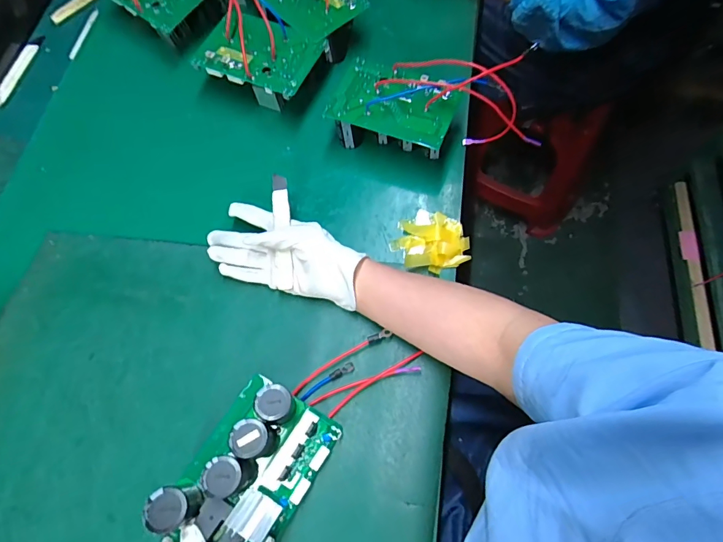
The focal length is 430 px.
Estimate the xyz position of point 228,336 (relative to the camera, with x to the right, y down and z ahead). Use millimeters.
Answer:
(-151, 75, 508)

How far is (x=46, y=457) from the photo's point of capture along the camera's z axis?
47.8 centimetres

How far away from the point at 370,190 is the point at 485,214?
0.840 m

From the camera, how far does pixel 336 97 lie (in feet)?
1.850

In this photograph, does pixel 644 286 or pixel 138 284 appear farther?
pixel 644 286

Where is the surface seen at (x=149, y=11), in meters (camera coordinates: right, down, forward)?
(-0.301, -0.372, 0.643)

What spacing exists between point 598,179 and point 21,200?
1.432m

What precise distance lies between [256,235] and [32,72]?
1.577 feet

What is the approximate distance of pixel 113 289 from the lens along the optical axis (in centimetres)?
54.0

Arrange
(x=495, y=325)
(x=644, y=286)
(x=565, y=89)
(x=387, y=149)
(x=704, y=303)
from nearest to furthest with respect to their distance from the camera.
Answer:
1. (x=495, y=325)
2. (x=387, y=149)
3. (x=565, y=89)
4. (x=704, y=303)
5. (x=644, y=286)

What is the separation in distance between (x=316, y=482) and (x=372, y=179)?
0.366 meters

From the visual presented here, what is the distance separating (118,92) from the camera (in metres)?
0.669

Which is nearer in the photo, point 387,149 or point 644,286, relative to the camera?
point 387,149

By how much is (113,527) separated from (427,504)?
0.311m

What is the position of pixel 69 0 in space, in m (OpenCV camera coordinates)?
(-0.470, -0.440, 0.740)

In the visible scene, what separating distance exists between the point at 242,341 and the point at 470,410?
0.929ft

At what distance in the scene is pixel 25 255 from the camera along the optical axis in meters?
0.568

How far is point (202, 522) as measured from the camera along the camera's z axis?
395mm

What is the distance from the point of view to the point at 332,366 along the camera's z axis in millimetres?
478

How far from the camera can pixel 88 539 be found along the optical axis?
17.44 inches

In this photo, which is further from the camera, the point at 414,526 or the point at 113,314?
the point at 113,314

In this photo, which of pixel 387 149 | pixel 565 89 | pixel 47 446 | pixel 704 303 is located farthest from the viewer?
pixel 704 303

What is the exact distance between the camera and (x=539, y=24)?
2.189 ft
